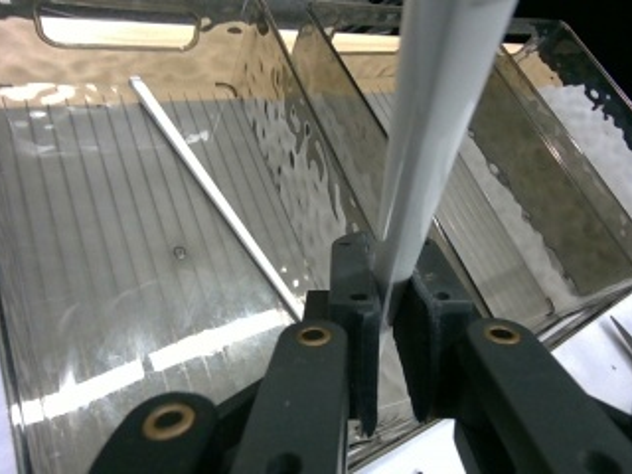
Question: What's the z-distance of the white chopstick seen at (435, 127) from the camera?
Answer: Around 0.052 m.

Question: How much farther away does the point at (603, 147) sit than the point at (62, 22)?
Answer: Close to 0.204 m.

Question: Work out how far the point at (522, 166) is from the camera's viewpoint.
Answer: The camera is 0.337 m from the point at (522, 166).

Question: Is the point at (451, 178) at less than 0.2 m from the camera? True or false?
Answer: False

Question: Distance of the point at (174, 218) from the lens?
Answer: Around 0.257 m.

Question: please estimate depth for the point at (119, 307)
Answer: That's 0.224 m.

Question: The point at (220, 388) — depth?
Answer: Its depth is about 0.223 m.

